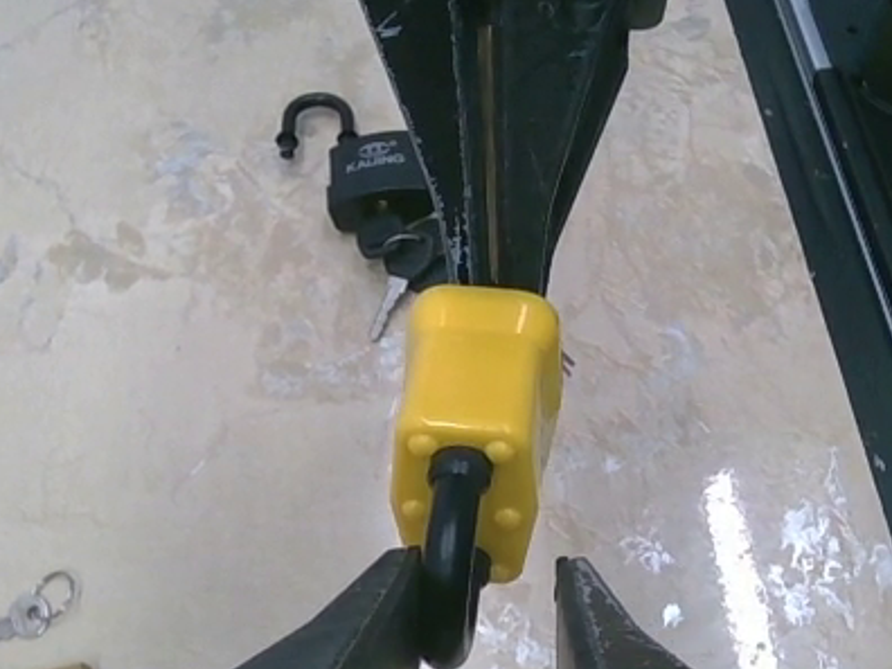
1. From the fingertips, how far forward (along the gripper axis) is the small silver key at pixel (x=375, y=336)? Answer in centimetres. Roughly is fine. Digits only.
26
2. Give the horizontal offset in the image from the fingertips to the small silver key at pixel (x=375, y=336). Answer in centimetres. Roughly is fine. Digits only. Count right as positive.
-7
